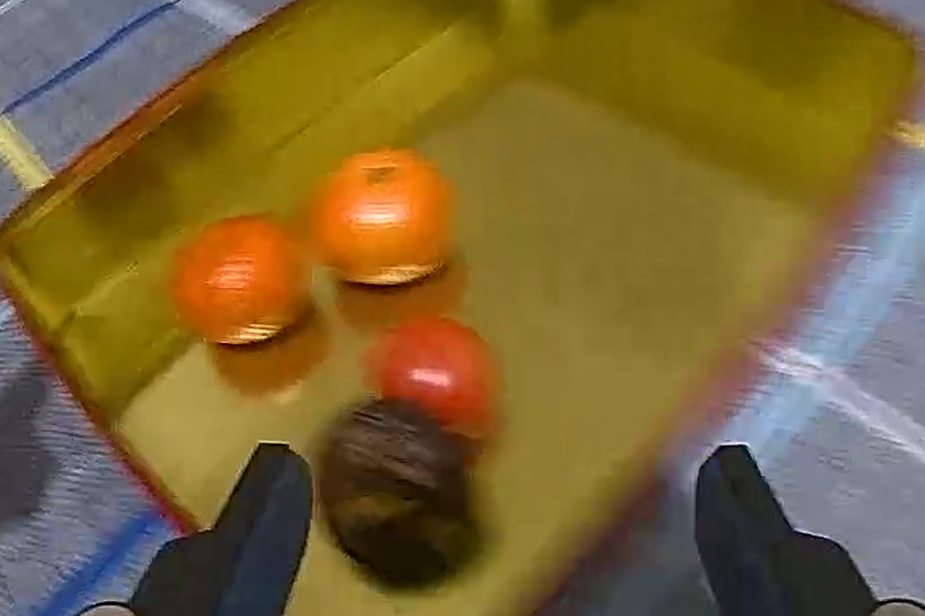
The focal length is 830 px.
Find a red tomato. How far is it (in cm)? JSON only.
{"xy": [438, 373], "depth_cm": 19.1}
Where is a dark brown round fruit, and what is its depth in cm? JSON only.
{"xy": [401, 503], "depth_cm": 16.7}
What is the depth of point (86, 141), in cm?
29.5
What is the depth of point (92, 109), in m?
0.307
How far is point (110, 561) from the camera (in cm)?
19.1
